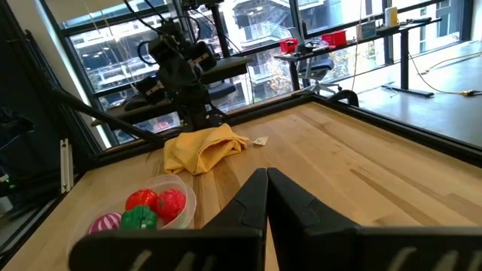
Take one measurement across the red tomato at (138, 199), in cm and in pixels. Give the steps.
True span ≈ 4.4 cm
Edges: (127, 199), (157, 200)
Span in the image = sqrt((157 - 127)^2 + (200 - 199)^2) = 30 px
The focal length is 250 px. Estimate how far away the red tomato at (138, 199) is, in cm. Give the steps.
Depth = focal length * true span / span in the image = 250 * 4.4 / 30 = 36.7 cm
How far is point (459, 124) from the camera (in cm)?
207.9
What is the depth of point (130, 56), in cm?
325.4
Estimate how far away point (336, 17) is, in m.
3.512
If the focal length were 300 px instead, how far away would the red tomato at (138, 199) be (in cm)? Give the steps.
Depth = focal length * true span / span in the image = 300 * 4.4 / 30 = 44.0 cm
